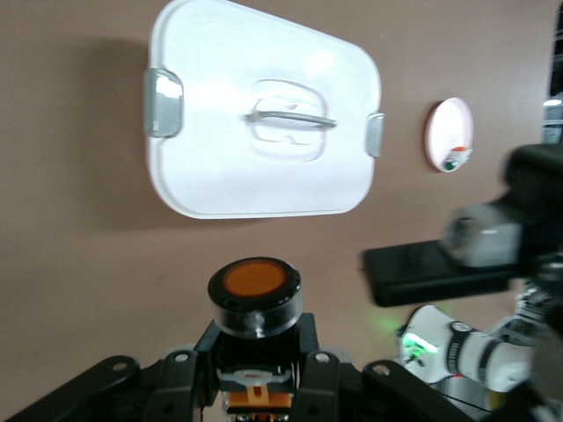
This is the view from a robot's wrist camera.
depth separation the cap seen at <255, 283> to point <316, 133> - 0.323 metres
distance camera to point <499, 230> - 0.177 metres
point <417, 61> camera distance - 0.775 metres
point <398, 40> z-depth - 0.731 metres
